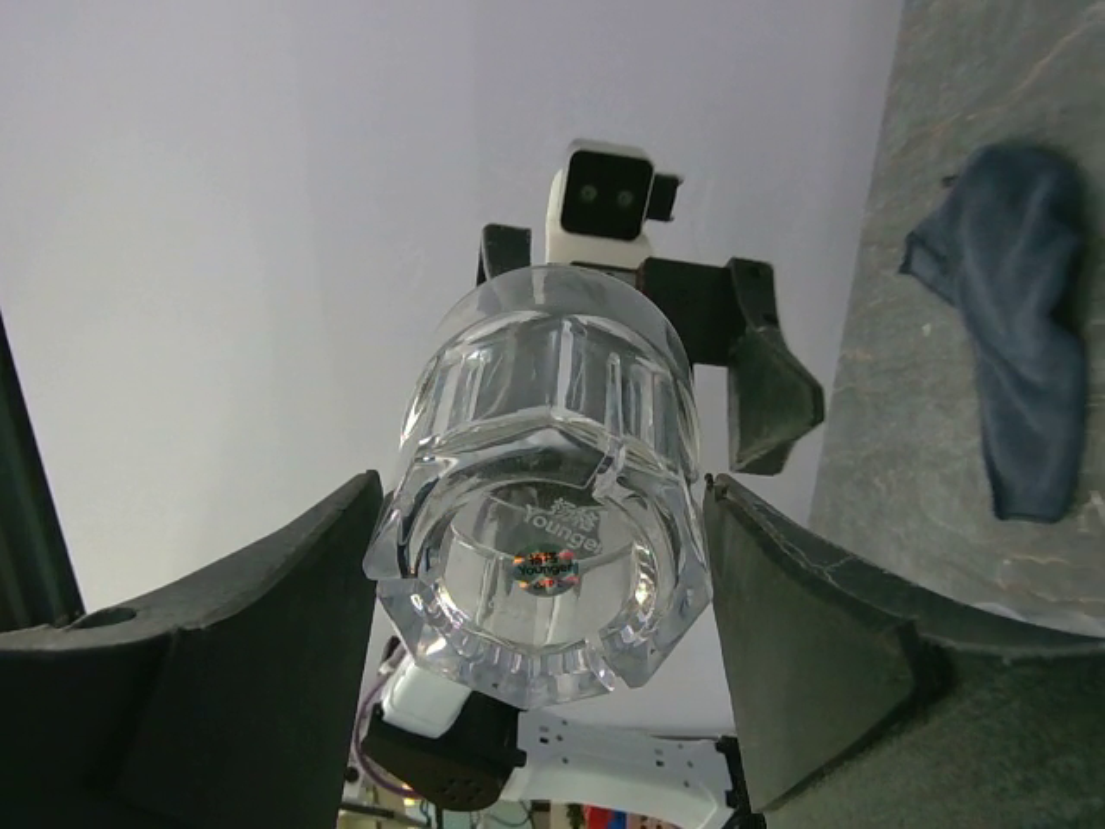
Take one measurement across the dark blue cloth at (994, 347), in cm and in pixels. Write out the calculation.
Real size ≈ 23.1 cm
Edges: (994, 145), (994, 510)
Size in the image = 510 - 145 = 365 px
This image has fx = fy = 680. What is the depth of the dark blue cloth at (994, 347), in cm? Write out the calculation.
Distance = focal length * real size / size in the image = 680 * 23.1 / 365 = 43.0 cm
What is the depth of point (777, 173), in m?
0.702
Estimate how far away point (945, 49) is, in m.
0.516
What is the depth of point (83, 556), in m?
0.859
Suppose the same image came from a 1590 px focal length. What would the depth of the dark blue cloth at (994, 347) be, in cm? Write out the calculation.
Distance = focal length * real size / size in the image = 1590 * 23.1 / 365 = 100.6 cm
